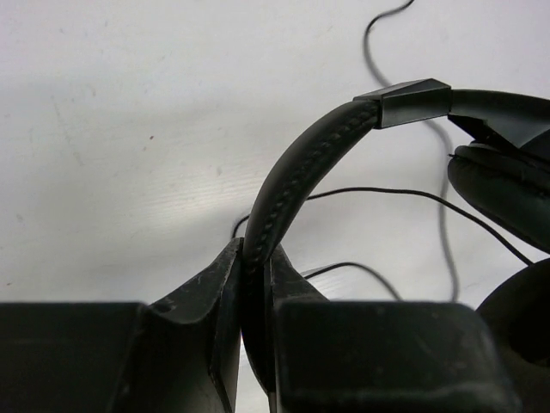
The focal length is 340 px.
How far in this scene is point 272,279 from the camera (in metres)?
0.10

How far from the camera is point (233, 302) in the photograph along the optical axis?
0.294 ft

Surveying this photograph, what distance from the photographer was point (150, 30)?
31.5 centimetres

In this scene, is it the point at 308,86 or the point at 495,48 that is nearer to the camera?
the point at 308,86

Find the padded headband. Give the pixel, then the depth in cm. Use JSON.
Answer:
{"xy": [301, 163], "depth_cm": 10.9}

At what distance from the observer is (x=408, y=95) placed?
10.7cm

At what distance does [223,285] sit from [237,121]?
0.27m

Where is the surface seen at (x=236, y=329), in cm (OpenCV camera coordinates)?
(-0.9, 3.3, 9.2)

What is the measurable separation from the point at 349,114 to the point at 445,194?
1.166 ft

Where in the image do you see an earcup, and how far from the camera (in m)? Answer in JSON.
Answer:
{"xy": [507, 198], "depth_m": 0.116}

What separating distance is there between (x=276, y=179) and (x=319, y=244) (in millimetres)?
246

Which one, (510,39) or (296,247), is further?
(510,39)

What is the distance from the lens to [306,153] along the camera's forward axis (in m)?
0.11

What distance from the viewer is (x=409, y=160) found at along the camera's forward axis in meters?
0.40

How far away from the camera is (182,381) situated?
0.168ft

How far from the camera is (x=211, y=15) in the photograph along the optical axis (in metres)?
0.34

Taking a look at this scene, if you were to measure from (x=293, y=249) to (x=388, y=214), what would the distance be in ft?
0.40

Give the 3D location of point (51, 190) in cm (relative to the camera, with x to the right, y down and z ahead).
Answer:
(-17.9, -1.6, 27.7)

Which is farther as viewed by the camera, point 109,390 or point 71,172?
point 71,172
